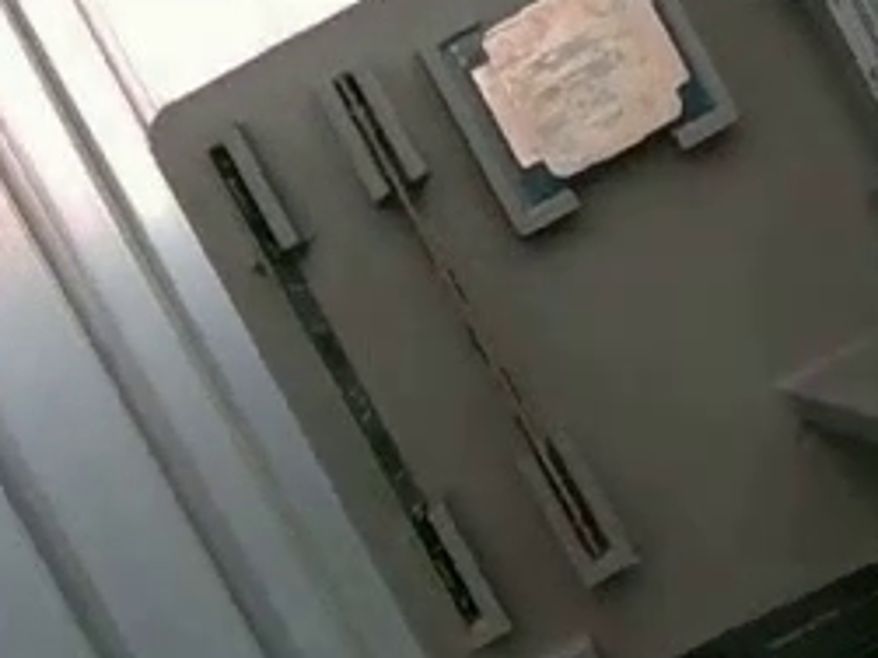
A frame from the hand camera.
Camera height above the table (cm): 37.2
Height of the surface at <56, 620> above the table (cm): 0.0
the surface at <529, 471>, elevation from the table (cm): 2.3
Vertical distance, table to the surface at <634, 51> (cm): 2.3
